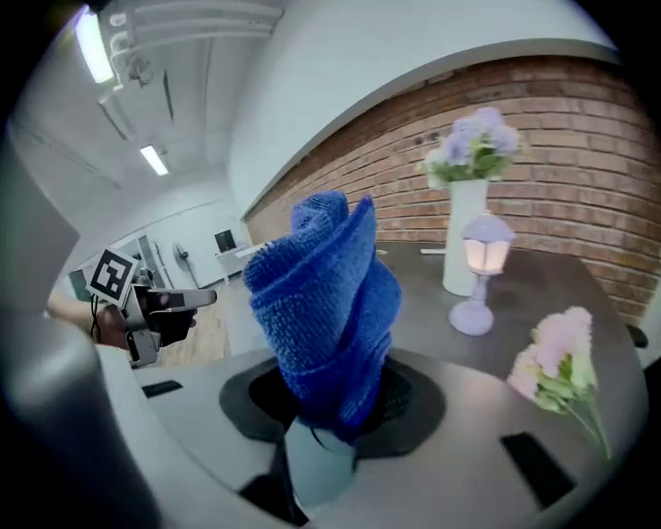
How far does pixel (465,328) lie from the point of view of this shot?
0.20 m
How far does pixel (464,259) lie from the point of view of this shot?
0.26 m
How far does pixel (191,257) lie from the point of view of this shot?
3.04 m
How far does pixel (271,223) lie from the point of view of this shot?
2.13 m
How far does pixel (218,195) lie from the point of view of this shot?
3.20 m
How far does pixel (213,175) lie from the point of view of this shot?
3.01 m
Camera-to-pixel (366,142) range?
0.66 m
